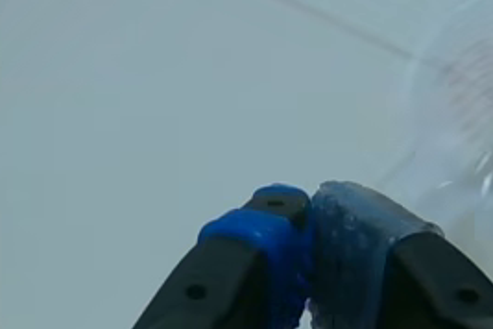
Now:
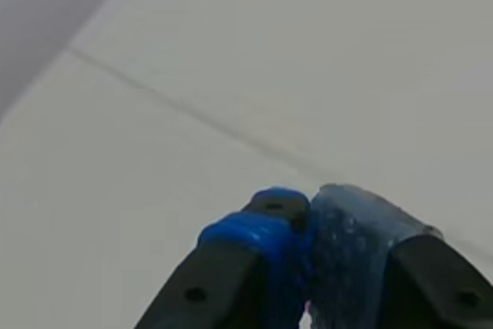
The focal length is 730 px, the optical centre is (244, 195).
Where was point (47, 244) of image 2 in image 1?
[12, 61]
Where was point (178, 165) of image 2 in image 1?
out of view
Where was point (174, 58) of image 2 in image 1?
out of view
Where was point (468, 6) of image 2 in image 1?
out of view
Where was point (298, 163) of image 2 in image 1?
out of view
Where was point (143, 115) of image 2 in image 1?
out of view
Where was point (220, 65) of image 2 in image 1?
out of view
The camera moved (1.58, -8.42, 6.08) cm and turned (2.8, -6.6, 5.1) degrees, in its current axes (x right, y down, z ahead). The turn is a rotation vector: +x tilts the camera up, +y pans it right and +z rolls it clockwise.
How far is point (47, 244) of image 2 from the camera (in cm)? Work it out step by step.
In image 1: (12, 61)
Lens distortion: small
Corrected for the turn = (12, 61) rotated by (-2.8, 6.6, -5.1) degrees = (94, 118)
Shift in y = 118 - 244 = -126 px
Pixels from centre = 118 - 195 = -77 px
Depth = (focal length × move down - pixels from centre × move ahead) / shift = (730 × (-8.42) - (-77) × 6.08) / (-126) = (-6146.6 - (-468.16)) / (-126) = -5678.44 / (-126) = 45.1 cm
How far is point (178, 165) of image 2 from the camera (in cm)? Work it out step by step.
In image 1: out of view, so can't triangulate
Estimated depth ≈ 42.9 cm
